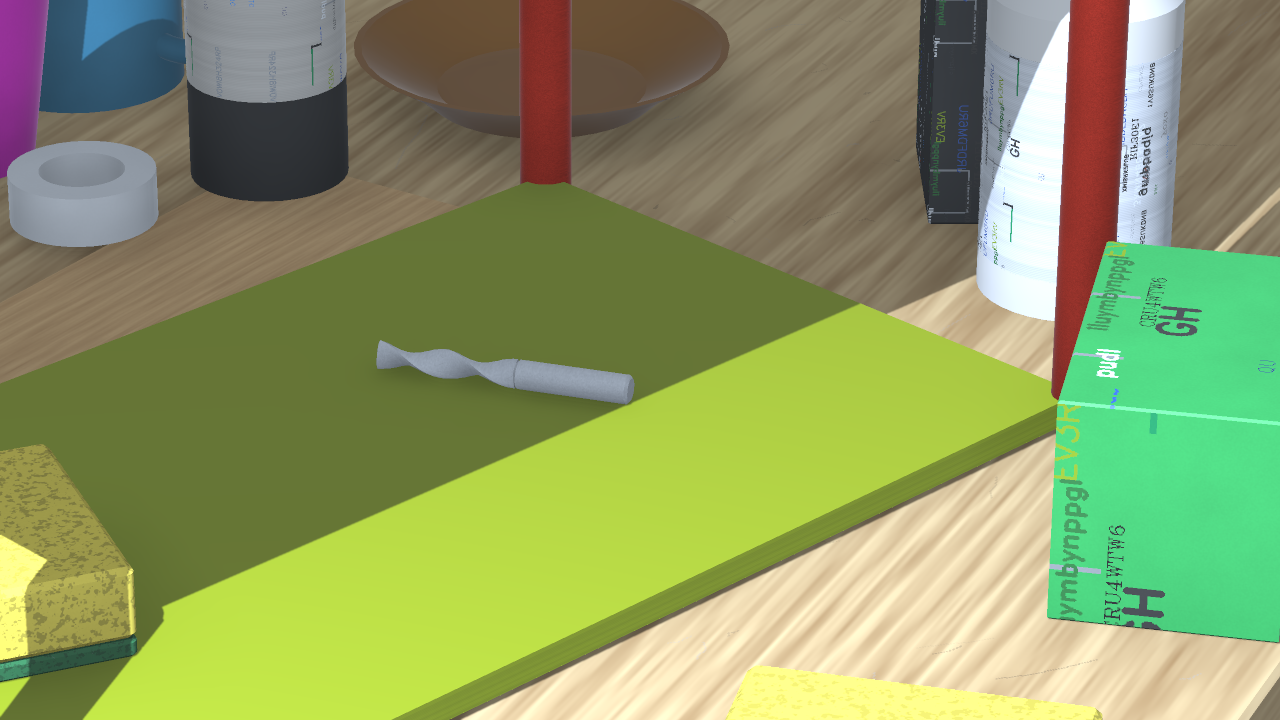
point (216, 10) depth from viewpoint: 1.68 metres
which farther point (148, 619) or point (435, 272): point (435, 272)
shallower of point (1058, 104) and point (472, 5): point (1058, 104)
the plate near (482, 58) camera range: 1.84 metres
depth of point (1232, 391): 1.40 metres
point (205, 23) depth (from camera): 1.69 metres
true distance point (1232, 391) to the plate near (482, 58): 0.52 metres
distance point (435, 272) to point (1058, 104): 0.23 metres
